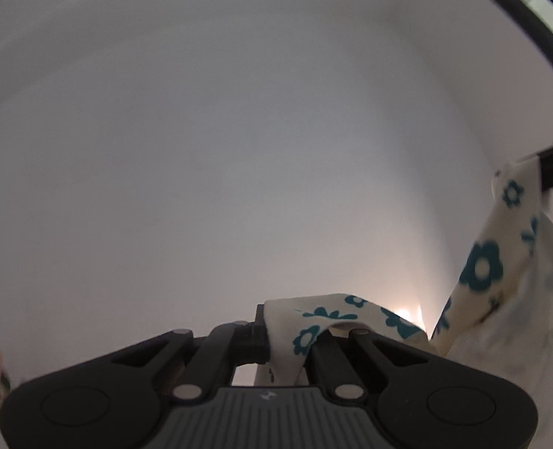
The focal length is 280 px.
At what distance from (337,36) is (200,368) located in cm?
136.1

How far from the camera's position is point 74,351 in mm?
614

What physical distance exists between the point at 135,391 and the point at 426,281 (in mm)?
983

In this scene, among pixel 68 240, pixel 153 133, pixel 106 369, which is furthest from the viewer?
pixel 153 133

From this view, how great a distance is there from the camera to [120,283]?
27.51 inches

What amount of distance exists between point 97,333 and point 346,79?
1.254 meters

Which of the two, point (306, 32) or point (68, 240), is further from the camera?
point (306, 32)

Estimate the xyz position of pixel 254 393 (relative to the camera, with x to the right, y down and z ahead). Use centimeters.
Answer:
(-0.6, 4.5, 6.4)

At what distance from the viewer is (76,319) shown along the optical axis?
2.109 feet

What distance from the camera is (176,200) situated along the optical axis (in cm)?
78.0

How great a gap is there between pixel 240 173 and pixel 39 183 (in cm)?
74.0

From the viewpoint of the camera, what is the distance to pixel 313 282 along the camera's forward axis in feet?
2.603

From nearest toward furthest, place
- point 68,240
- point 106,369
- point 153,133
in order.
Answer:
point 106,369 < point 68,240 < point 153,133

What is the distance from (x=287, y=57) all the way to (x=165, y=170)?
2.146ft

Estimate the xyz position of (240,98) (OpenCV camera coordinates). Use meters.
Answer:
(-0.120, -0.441, 0.884)

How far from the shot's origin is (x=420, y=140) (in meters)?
0.956

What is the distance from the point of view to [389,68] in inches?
40.44

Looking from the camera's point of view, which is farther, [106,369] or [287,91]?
[287,91]

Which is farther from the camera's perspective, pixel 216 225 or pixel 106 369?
pixel 216 225

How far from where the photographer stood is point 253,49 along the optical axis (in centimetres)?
94.4

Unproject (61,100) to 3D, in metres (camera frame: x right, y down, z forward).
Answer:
(-0.863, -0.534, 0.782)

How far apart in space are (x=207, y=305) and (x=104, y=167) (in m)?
0.557

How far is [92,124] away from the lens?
30.73 inches
